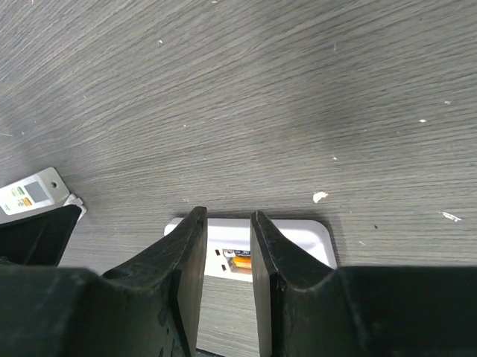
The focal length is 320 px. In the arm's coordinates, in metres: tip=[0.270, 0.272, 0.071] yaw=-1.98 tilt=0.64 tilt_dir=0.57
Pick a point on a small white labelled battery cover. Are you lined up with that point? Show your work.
Small white labelled battery cover: pixel (38, 191)
Going straight down, the gripper lands at: (280, 165)
Offset right in the picture ≈ -0.255 m
Offset up in the picture ≈ -0.091 m
Picture right, in the arm's axes = (cos(yaw), sin(yaw)) = (cos(-1.98), sin(-1.98)) = (-0.398, -0.917)
Picture up, in the arm's axes = (-sin(yaw), cos(yaw)) = (0.917, -0.398)
Move = offset right × picture right + offset up × picture up = -0.255 × (-0.398, -0.917) + (-0.091) × (0.917, -0.398) = (0.018, 0.270) m
New position = tip + move = (0.270, 0.272) + (0.018, 0.270) = (0.288, 0.542) m
Distance to move = √(0.018² + 0.270²) = 0.271 m
Lined up (within 0.02 m)? 0.271 ≥ 0.02, so no
